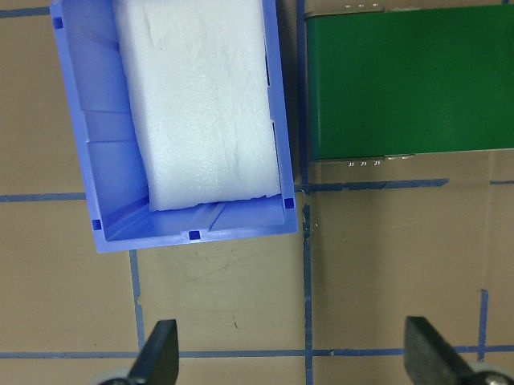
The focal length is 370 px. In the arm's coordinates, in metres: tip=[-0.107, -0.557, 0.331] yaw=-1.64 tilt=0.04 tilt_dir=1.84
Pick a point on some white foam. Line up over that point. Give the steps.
White foam: pixel (193, 54)
Going straight down, the gripper lands at: (281, 227)
Gap right in the picture ≈ -0.099 m
Gap up in the picture ≈ 0.187 m
Picture right, in the arm's axes = (cos(yaw), sin(yaw)) = (cos(-1.64), sin(-1.64)) = (-0.069, -0.998)
Picture up, in the arm's axes = (-sin(yaw), cos(yaw)) = (0.998, -0.069)
Move = gap right × picture right + gap up × picture up = -0.099 × (-0.069, -0.998) + 0.187 × (0.998, -0.069) = (0.193, 0.086) m
Target = tip + move = (-0.107, -0.557) + (0.193, 0.086) = (0.086, -0.471) m
Length of the move = √(0.193² + 0.086²) = 0.211 m
Already lined up (within 0.02 m)? 0.211 ≥ 0.02, so no
